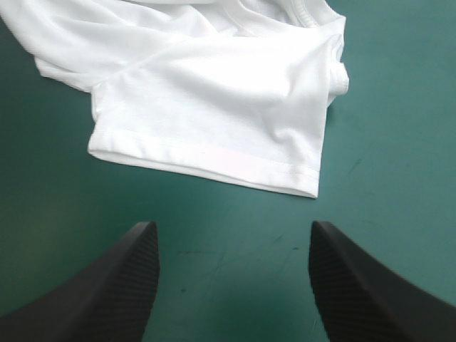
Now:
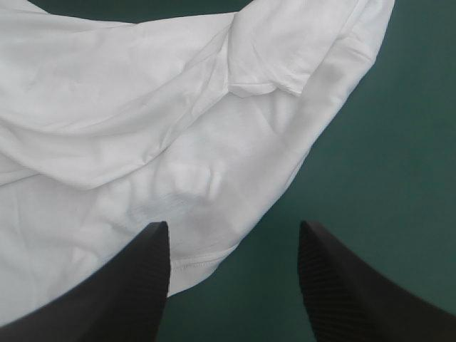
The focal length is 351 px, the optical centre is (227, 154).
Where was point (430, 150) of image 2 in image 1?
out of view
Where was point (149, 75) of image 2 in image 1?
out of view
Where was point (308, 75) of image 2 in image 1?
out of view
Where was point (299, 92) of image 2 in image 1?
out of view
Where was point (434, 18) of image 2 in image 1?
out of view
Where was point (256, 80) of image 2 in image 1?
out of view
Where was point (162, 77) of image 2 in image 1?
out of view
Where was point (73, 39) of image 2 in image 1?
out of view
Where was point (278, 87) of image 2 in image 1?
out of view
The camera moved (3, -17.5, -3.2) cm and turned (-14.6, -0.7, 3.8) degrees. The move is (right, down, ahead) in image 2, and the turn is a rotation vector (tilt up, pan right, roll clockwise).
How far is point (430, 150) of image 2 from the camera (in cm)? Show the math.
Match in image 1: out of view, so can't triangulate
Estimated depth ≈ 30.3 cm
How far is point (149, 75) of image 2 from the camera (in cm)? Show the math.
Match in image 1: out of view, so can't triangulate
Estimated depth ≈ 32.6 cm
